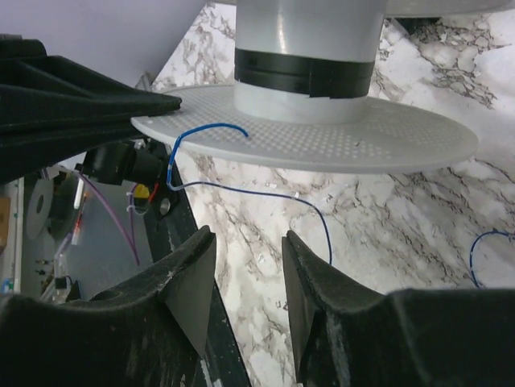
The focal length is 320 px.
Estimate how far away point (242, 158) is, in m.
0.114
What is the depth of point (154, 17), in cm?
67.0
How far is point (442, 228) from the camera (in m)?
0.278
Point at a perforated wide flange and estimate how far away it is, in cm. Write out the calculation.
Pixel: (399, 139)
Endpoints: (140, 117), (476, 146)
Size in pixels = √((476 - 140)² + (146 - 117)²) = 337 px
True size ≈ 15.8 cm
Distance = focal length × true size / size in pixels = 320 × 15.8 / 337 = 15.0 cm
